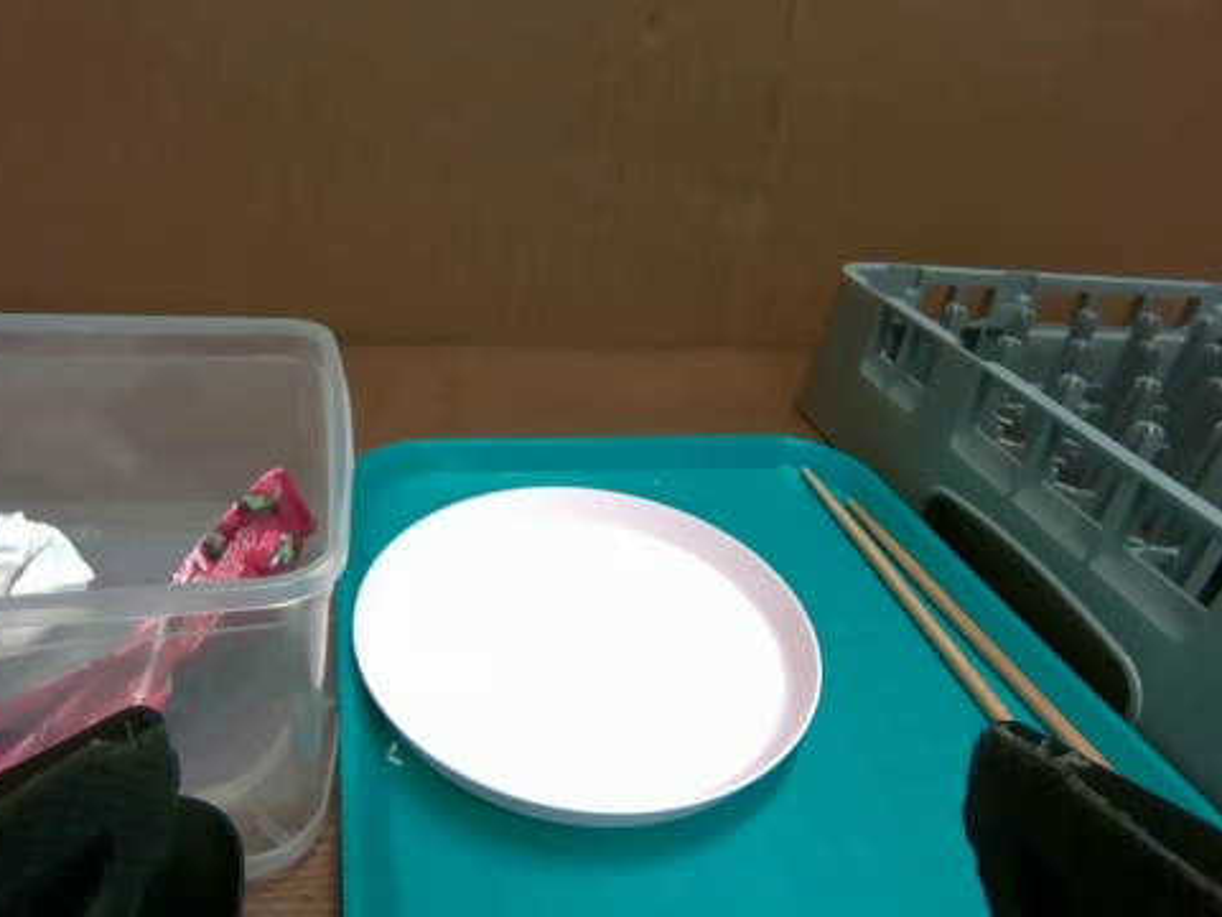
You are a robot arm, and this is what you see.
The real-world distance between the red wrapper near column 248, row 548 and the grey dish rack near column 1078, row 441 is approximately thirty-five centimetres.
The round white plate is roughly eighteen centimetres across.
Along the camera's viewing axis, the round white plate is thirty-five centimetres out.
